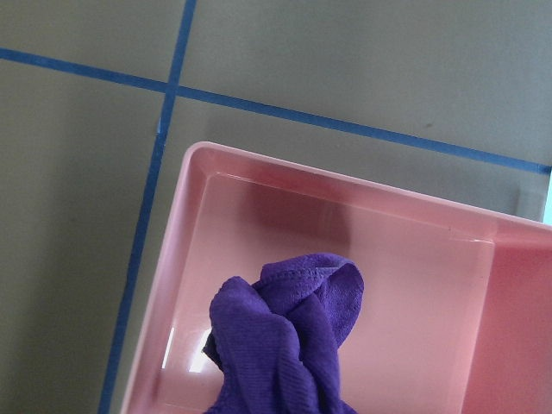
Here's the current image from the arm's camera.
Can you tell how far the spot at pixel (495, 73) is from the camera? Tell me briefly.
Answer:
Around 16.7 inches.
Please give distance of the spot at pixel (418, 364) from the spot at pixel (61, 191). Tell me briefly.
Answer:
Looks like 15.2 inches.
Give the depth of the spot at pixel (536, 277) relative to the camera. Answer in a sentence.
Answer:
It's about 14.2 inches away.
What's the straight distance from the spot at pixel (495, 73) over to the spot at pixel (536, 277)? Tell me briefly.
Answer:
roughly 8.5 inches
